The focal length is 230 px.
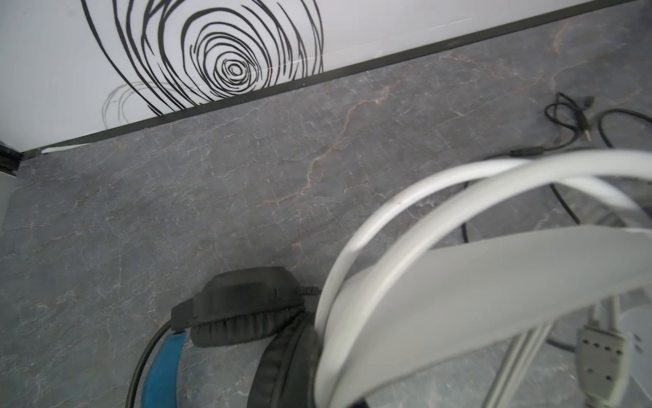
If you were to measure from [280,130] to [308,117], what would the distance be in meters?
0.047

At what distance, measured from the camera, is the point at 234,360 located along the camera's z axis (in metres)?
0.252

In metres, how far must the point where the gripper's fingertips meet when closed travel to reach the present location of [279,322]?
0.099

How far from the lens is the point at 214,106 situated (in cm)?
39.3

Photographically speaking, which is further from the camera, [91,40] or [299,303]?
[91,40]

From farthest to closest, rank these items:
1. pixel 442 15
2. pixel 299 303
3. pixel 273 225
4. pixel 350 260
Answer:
pixel 442 15 > pixel 273 225 > pixel 299 303 > pixel 350 260

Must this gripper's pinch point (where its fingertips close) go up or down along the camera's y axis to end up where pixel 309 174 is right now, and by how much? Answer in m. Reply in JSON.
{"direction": "up", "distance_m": 0.094}

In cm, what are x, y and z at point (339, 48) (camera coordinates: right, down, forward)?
(2.6, -24.6, 37.7)

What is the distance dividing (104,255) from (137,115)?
0.232 metres

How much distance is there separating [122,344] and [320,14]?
48.2 cm

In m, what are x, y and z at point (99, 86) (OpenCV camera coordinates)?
(-0.350, -0.177, 0.354)

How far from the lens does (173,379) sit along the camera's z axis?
9.45 inches

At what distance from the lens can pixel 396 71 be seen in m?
0.359

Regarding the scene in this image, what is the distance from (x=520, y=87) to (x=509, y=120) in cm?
5.8

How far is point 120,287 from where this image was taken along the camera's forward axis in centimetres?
29.3

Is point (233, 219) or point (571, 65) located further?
point (571, 65)

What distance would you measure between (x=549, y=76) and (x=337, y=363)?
1.547ft

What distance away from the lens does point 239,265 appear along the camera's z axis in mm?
286

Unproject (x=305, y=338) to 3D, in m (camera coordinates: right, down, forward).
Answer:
(-0.007, 0.045, 0.084)

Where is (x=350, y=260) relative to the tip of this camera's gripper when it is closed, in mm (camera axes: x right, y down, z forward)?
(12, -31, -2)

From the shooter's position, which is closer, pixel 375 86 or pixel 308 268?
pixel 308 268

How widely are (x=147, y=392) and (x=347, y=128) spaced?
1.178 feet

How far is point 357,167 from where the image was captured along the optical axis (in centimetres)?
31.3

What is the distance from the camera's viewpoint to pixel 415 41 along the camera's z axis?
1.272 feet

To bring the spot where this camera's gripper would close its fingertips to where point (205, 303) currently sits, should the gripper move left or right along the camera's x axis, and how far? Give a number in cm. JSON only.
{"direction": "left", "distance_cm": 9.6}

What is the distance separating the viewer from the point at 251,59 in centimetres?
36.7

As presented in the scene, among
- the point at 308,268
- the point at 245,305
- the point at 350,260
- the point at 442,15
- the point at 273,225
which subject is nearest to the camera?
the point at 350,260
